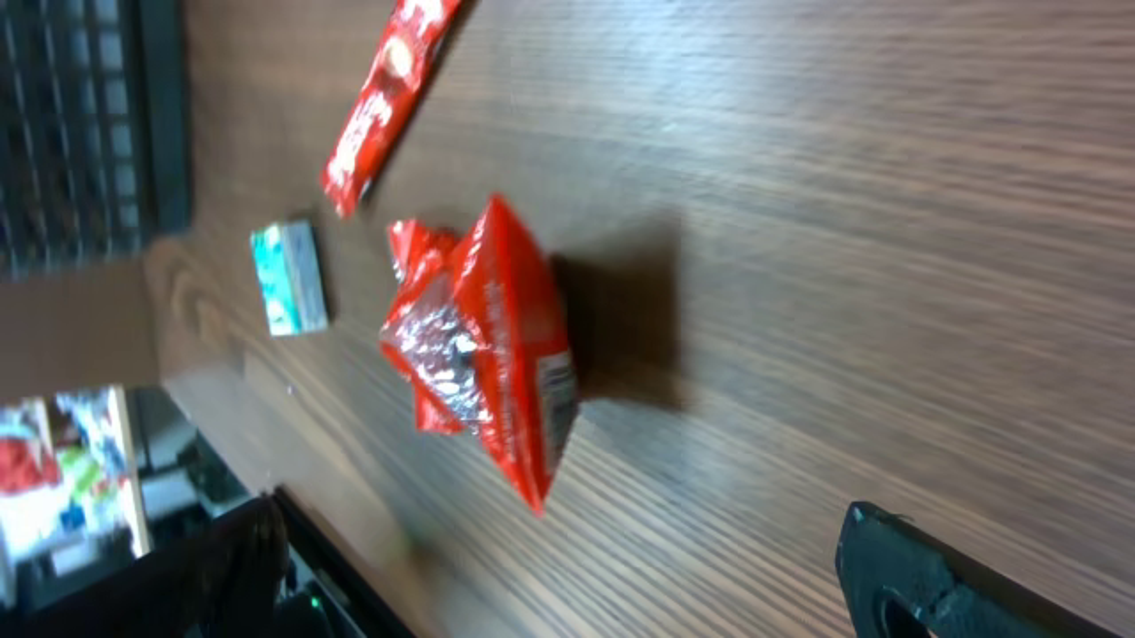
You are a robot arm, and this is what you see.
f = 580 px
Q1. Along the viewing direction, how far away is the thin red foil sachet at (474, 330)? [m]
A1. Somewhere near 0.194 m.

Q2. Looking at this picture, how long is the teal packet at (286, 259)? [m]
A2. Estimated 0.073 m.

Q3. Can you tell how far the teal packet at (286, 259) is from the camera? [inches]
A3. 14.7 in, roughly.

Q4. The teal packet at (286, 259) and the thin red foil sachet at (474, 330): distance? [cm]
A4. That's roughly 23.9 cm.

